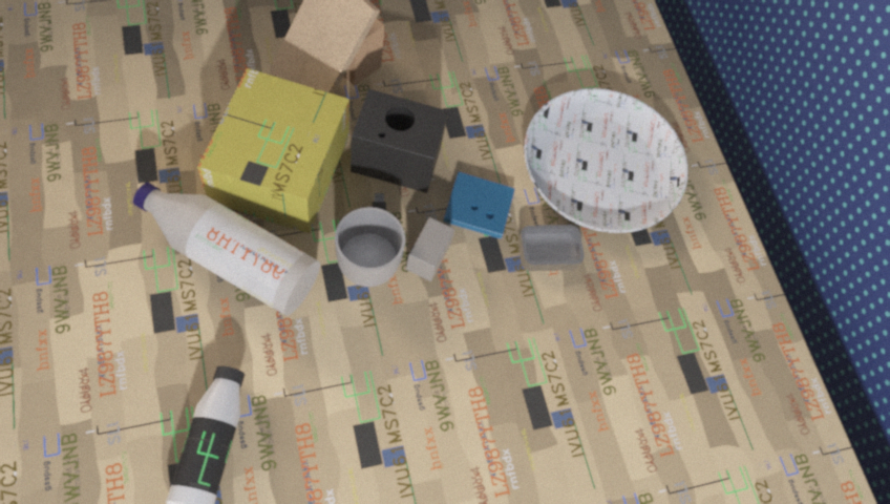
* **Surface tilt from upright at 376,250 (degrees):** 90
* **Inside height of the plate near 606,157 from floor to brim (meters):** 0.019
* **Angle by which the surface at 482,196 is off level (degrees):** 0
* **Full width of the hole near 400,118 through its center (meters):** 0.034
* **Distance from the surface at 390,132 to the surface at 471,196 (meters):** 0.129
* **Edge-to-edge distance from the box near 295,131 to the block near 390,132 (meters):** 0.016
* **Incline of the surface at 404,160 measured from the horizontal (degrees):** 90
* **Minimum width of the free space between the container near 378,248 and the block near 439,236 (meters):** 0.007
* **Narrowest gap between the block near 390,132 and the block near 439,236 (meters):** 0.054
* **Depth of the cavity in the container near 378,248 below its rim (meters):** 0.052
